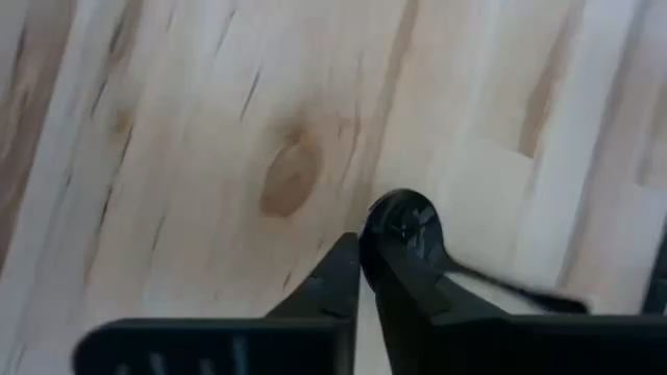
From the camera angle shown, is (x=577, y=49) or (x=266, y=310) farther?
(x=577, y=49)

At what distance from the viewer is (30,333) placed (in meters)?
0.084

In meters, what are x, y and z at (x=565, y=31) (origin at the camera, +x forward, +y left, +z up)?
(0.149, -0.102, 0.071)

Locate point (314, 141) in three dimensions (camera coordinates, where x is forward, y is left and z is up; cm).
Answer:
(10.8, 0.7, 1.6)

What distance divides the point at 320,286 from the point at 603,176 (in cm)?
17.6

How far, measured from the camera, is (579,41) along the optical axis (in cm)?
15.3

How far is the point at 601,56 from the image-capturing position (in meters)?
0.160

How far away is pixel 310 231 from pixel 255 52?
57 mm

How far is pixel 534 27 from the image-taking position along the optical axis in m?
0.141

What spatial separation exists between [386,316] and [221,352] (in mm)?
57

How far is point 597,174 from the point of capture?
6.62 inches

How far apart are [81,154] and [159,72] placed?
29 mm

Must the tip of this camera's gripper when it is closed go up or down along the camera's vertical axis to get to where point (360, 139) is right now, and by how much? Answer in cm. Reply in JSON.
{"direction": "up", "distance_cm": 3.6}

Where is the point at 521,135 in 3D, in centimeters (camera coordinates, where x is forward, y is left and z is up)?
(14.4, -8.0, 2.3)

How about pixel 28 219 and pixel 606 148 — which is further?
pixel 606 148

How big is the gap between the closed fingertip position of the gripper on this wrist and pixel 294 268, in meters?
0.024

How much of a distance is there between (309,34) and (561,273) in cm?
16.0

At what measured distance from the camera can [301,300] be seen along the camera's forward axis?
2.48 inches

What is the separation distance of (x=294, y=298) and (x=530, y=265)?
0.441 feet

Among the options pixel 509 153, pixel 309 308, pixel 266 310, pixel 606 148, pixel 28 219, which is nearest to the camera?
pixel 309 308

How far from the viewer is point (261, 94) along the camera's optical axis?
0.327 ft

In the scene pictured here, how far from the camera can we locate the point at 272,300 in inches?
4.25

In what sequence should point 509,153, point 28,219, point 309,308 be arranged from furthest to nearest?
point 509,153
point 28,219
point 309,308

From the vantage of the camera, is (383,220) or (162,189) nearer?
(162,189)

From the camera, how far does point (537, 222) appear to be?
0.154m

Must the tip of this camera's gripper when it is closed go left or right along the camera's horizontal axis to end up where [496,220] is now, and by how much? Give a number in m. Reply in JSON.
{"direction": "right", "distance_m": 0.059}

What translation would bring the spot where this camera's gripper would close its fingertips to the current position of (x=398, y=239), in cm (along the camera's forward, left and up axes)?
(0.2, -1.1, 0.3)
